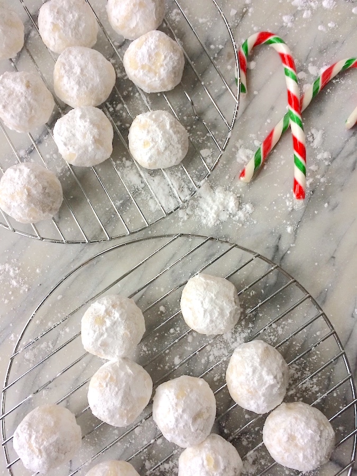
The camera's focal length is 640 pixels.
Query: Find the depth of the spot at pixel column 81, row 295. Use mm. Return JSON.
Result: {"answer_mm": 451}
Query: Checking: how far is the striped candy cane located at column 291, row 103 from my camera right now, in mm? Return JSON.
Result: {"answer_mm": 436}
Query: What is the direct line distance between the striped candy cane located at column 291, row 103 and the spot at pixel column 299, row 337, in mm? Return JSON.
Result: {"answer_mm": 159}
Query: What distance separates the snowball cookie located at column 184, row 410 from the camera, in mm? Return JSON.
Result: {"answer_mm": 404}
Query: please estimate depth for the spot at pixel column 299, row 337
Use mm. Return JSON.
Result: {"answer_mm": 437}
Query: Checking: how far is the spot at pixel column 312, row 48 from my camera right now, in mm? Return JSON.
Result: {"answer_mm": 457}
Query: Report the depth value at the spot at pixel column 345, row 200. Use mm. Return JSON.
Result: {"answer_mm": 449}
